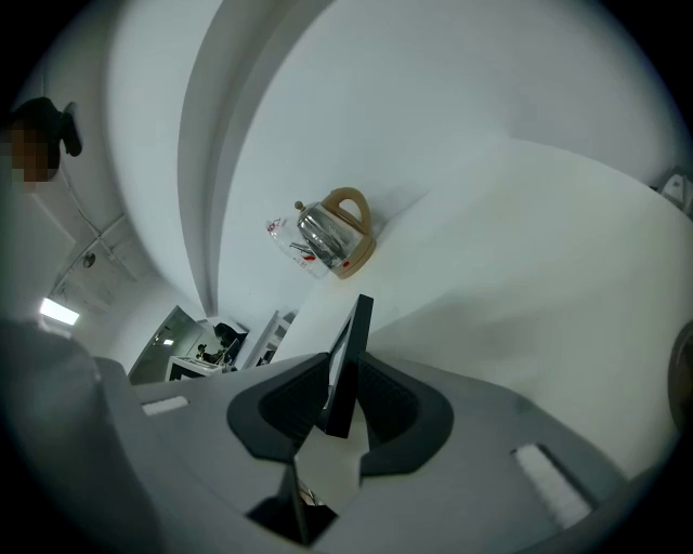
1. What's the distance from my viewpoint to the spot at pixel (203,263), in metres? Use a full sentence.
The range from the camera to the spot at pixel (203,263) is 1.139m.
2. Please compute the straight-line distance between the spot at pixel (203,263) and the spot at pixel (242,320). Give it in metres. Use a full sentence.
A string stretched from the spot at pixel (203,263) to the spot at pixel (242,320) would measure 1.212m.
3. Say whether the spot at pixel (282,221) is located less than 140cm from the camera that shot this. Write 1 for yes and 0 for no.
1
